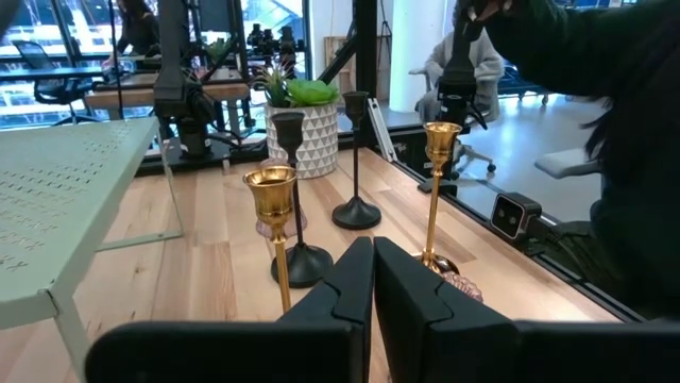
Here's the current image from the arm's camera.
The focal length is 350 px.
- distance from fingertips to the tall gold holder located at (x=270, y=181): 11.5 centimetres
- measured fingertip distance to the black candle holder located at (x=357, y=216): 36.0 centimetres
